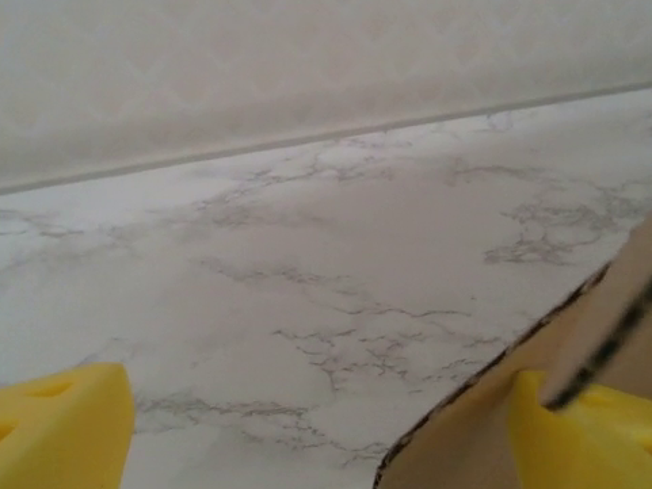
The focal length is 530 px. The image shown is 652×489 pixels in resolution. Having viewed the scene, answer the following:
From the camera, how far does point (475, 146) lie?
0.466 meters

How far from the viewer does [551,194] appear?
16.66 inches

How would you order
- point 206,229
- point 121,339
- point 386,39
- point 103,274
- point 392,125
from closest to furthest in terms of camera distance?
1. point 121,339
2. point 103,274
3. point 206,229
4. point 386,39
5. point 392,125

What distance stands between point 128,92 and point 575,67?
17.36 inches

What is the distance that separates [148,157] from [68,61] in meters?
0.101

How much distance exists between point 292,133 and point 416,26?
143 millimetres

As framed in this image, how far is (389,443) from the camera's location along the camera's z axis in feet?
0.905

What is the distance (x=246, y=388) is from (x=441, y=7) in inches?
13.80

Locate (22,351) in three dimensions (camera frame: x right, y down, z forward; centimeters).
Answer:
(-17.7, 6.2, 30.5)

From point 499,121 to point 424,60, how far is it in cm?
9.1

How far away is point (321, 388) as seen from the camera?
0.971 ft

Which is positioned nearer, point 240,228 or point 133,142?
point 240,228

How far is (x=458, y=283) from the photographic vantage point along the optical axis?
0.354 m

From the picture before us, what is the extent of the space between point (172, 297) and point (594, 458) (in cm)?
29.9

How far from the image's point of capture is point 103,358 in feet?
0.998

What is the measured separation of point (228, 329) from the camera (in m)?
0.322

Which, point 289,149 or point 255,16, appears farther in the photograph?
point 289,149

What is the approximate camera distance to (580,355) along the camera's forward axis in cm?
7.4

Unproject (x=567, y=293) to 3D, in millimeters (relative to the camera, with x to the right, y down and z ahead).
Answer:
(159, 32, 351)

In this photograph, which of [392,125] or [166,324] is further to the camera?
[392,125]

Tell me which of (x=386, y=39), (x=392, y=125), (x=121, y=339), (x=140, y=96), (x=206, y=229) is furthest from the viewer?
(x=392, y=125)

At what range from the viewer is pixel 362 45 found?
44.8 cm

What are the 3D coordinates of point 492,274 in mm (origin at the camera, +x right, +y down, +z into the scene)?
(112, 20, 361)
